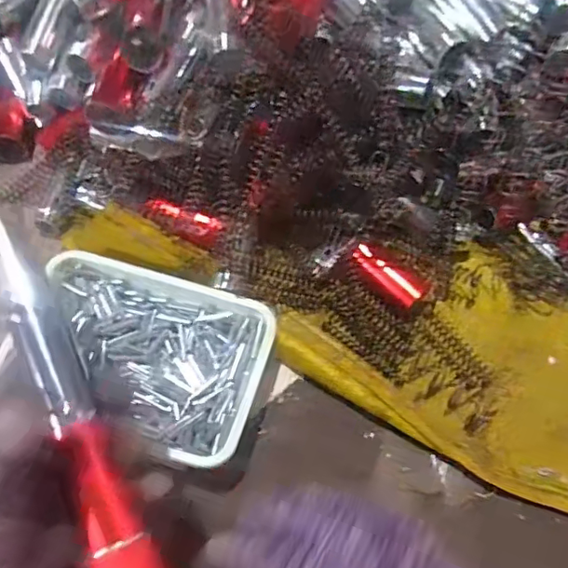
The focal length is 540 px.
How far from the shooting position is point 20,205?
0.450 m

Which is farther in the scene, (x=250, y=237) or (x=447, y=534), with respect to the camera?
(x=250, y=237)

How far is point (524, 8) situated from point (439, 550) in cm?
37.2

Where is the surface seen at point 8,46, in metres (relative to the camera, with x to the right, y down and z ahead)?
(-0.226, -0.187, 0.465)

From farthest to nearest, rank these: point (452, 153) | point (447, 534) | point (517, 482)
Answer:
point (452, 153), point (517, 482), point (447, 534)

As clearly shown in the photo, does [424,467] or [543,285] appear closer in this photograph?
[424,467]

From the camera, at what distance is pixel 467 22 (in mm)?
418

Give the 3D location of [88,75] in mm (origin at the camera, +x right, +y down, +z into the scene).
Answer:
(-151, -154, 437)

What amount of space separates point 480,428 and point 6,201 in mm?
415

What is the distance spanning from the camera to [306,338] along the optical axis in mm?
402

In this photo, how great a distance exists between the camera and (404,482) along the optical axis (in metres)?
0.369

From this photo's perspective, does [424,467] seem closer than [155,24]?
Yes

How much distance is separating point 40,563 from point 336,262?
29.6cm

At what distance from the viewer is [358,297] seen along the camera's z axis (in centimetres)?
43.7

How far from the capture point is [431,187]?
0.484m

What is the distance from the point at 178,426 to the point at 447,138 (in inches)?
12.07

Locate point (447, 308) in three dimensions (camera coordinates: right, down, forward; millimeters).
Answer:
(129, 24, 442)

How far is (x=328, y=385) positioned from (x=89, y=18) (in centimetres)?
32.7

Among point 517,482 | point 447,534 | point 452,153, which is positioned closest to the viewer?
point 447,534

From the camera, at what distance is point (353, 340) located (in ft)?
1.378

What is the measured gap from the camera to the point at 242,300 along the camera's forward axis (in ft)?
1.287

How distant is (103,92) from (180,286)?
0.151 meters

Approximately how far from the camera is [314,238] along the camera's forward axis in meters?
0.457
